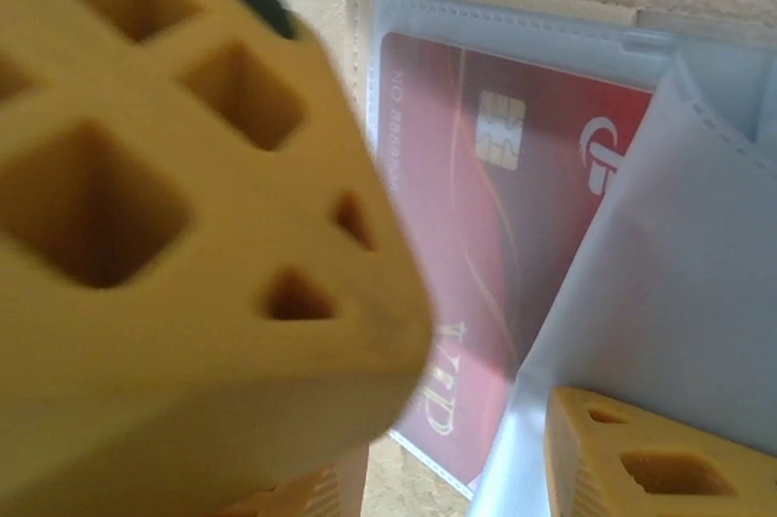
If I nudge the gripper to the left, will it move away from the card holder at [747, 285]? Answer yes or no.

Yes.

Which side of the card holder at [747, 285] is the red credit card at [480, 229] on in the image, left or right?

left

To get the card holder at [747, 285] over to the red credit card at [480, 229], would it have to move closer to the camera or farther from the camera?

farther

